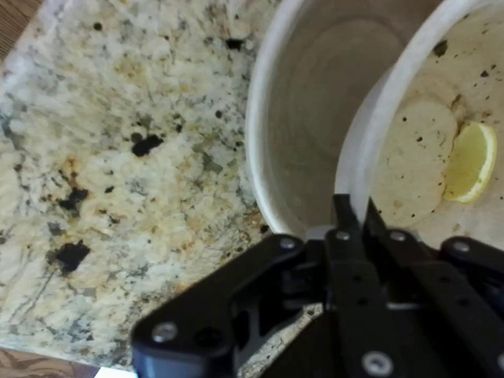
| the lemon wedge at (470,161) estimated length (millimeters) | 53 |
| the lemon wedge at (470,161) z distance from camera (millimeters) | 248 |
